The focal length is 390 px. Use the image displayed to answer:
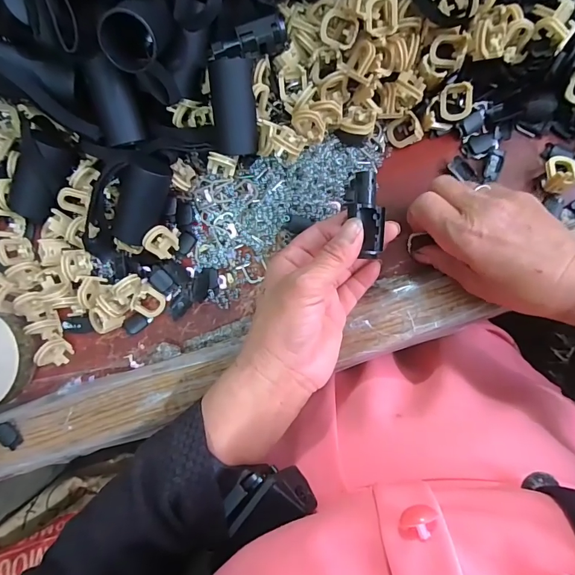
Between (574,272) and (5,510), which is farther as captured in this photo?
(5,510)

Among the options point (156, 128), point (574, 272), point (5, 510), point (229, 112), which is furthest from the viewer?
point (5, 510)

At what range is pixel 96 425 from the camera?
29.1 cm

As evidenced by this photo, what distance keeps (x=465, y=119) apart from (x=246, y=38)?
0.557ft

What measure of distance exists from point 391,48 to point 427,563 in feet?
0.984

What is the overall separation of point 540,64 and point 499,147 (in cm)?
5.6

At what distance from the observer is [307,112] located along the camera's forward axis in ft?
0.915

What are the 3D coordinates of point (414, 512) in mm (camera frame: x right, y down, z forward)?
(47, 84, 146)

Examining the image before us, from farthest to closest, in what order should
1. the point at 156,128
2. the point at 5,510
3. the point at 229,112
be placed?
1. the point at 5,510
2. the point at 156,128
3. the point at 229,112

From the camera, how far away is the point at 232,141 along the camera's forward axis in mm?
281

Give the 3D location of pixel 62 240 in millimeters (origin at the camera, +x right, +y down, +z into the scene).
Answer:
(-179, -37, 312)

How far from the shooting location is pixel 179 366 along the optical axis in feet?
0.963

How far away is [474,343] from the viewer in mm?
354

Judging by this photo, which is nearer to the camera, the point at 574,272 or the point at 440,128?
the point at 574,272

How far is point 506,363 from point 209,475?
275 millimetres

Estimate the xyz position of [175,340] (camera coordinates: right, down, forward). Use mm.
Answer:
(-89, 42, 310)

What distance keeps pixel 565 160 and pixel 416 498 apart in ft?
0.871

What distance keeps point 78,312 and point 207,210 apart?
0.130 metres

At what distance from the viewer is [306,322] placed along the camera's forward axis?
21.8 centimetres

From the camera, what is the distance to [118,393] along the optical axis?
0.296 meters

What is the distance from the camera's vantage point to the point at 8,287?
0.306m

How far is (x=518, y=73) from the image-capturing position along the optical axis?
0.278 metres

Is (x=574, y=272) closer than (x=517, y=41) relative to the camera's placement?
Yes
